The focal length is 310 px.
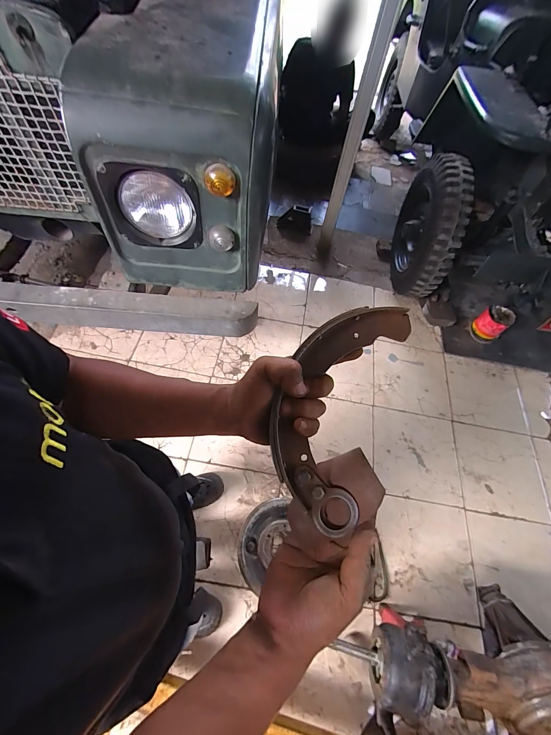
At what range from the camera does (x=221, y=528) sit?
1208 millimetres

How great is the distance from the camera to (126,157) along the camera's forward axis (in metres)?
0.636

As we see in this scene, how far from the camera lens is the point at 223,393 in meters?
0.313

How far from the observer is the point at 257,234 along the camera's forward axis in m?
0.861

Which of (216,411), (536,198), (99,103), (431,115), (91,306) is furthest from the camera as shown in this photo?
(431,115)

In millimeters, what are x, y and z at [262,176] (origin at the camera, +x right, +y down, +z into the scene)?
(-30, -435, 698)

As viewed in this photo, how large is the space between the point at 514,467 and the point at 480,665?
897mm

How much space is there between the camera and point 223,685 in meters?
0.240

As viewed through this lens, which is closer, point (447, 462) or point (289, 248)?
point (447, 462)

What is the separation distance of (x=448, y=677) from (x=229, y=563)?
71.0 centimetres

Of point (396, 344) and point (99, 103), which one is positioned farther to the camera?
point (396, 344)

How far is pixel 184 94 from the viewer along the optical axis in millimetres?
591

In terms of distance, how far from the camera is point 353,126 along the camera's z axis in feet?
4.885

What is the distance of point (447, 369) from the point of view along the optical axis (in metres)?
1.661

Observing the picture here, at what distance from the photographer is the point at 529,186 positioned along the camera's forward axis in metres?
1.259

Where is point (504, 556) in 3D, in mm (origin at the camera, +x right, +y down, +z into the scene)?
(927, 767, 1243)

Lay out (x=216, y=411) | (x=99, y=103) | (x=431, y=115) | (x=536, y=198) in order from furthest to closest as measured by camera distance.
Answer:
(x=431, y=115) > (x=536, y=198) > (x=99, y=103) > (x=216, y=411)

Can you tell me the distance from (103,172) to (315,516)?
79.0 centimetres

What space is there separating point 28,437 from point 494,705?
1.226m

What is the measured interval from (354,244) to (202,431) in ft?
6.724

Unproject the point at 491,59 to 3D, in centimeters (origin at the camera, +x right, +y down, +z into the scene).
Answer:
(96.6, -137.6, 137.0)

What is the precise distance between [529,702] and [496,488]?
0.779m

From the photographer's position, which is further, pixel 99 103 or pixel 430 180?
pixel 430 180
